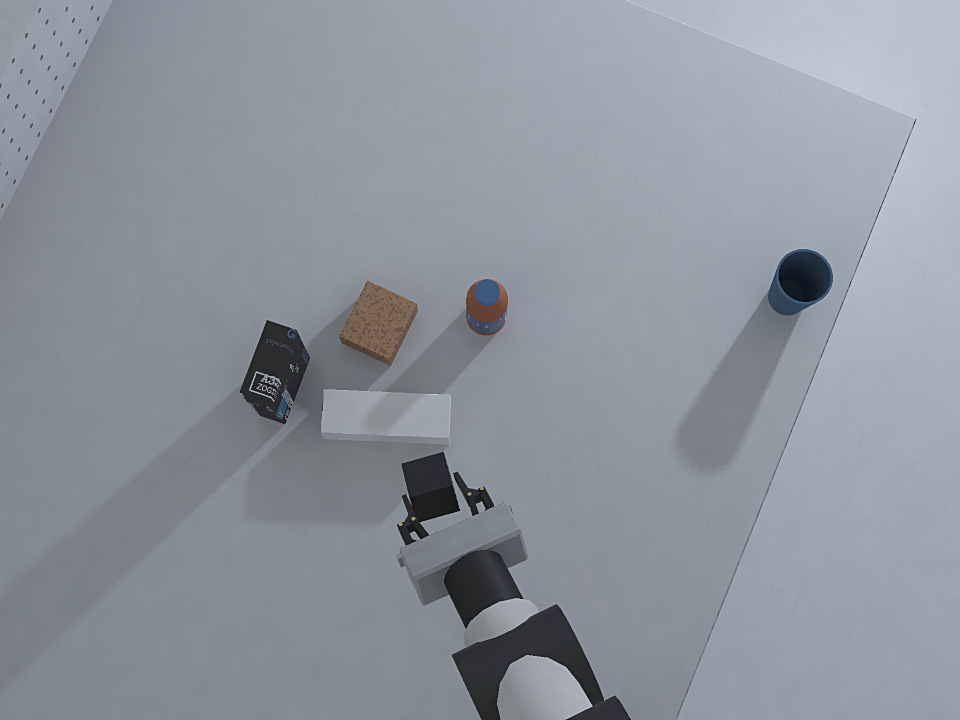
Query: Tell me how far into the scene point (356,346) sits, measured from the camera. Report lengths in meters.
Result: I'd estimate 1.98 m.
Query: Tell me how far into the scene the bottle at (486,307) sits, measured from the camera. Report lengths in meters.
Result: I'd estimate 1.90 m.
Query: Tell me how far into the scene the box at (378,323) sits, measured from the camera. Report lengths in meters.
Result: I'd estimate 1.97 m.
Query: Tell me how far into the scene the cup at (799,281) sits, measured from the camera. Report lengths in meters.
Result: I'd estimate 2.02 m.
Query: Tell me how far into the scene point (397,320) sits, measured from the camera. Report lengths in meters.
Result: I'd estimate 1.97 m.
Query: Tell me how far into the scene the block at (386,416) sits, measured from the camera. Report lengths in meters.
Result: I'd estimate 1.94 m.
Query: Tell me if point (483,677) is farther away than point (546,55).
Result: No.
